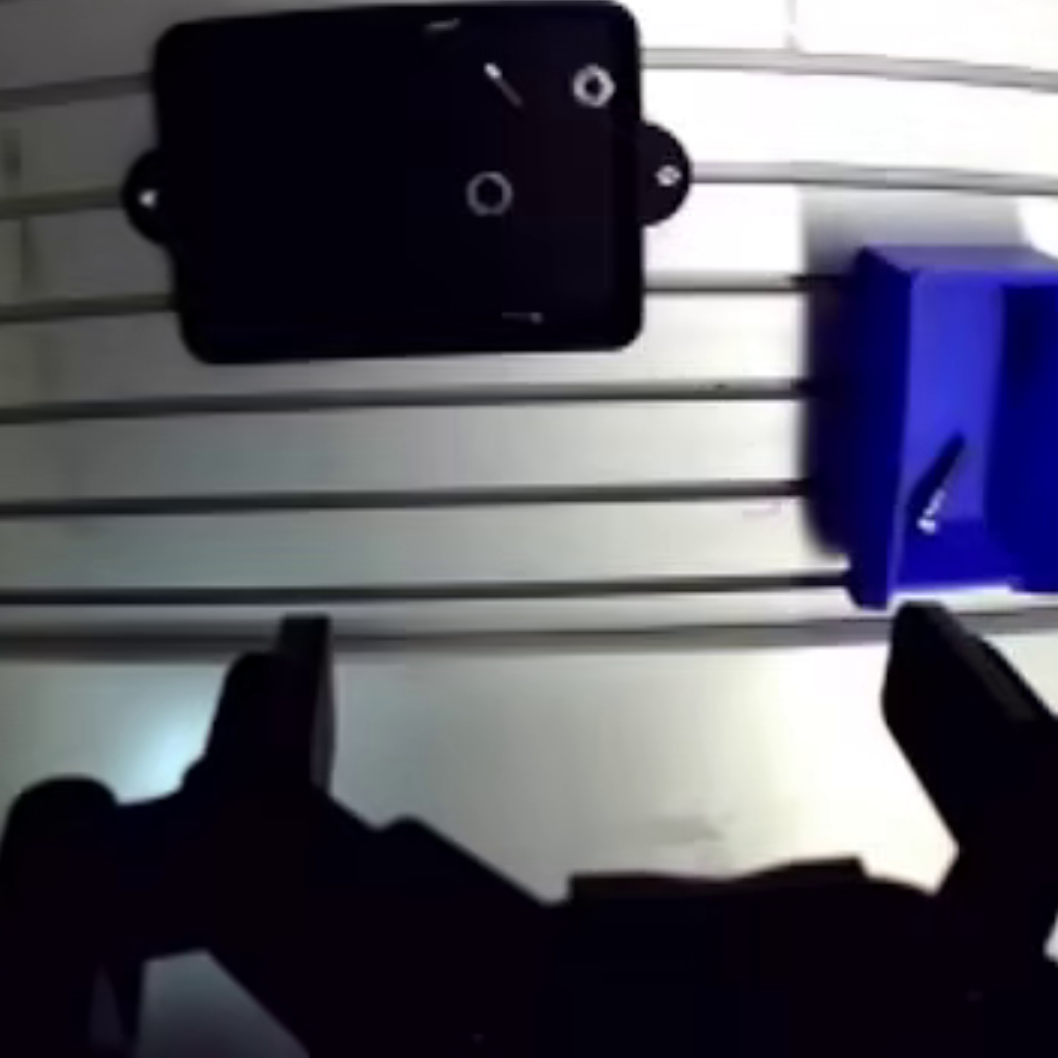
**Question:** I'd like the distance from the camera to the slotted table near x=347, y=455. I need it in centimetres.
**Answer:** The estimated depth of the slotted table near x=347, y=455 from the camera is 53.2 centimetres.

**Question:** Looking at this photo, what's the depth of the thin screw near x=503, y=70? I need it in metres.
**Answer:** The thin screw near x=503, y=70 appears at a camera distance of 0.454 metres.

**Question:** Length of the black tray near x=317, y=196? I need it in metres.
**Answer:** End to end, the black tray near x=317, y=196 spans about 0.240 metres.

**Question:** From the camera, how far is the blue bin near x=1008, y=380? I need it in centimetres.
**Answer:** Seen from the camera, the blue bin near x=1008, y=380 lies at a depth of 49.5 centimetres.

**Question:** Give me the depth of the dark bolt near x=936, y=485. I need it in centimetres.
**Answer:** The z-distance from the camera to the dark bolt near x=936, y=485 is 51.6 centimetres.

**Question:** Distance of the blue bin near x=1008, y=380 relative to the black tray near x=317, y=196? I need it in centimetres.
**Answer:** Between the black tray near x=317, y=196 and the blue bin near x=1008, y=380, the distance is 33.3 centimetres.

